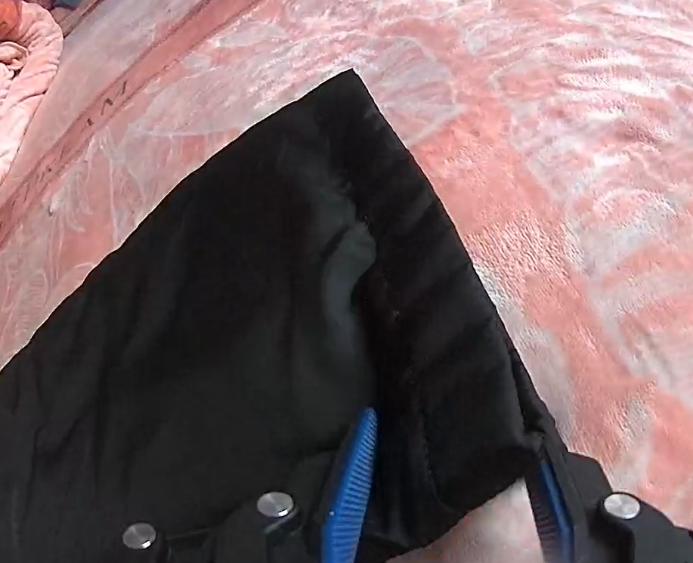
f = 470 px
Is point (566, 316) at less than 0.24 meters from the camera?
a) No
b) Yes
b

Which is closer: point (605, 81), point (445, 420)?
a) point (605, 81)
b) point (445, 420)
b

Determine the distance from point (564, 266) to point (445, 420).
a) 0.048 meters
b) 0.072 meters
c) 0.108 meters
b

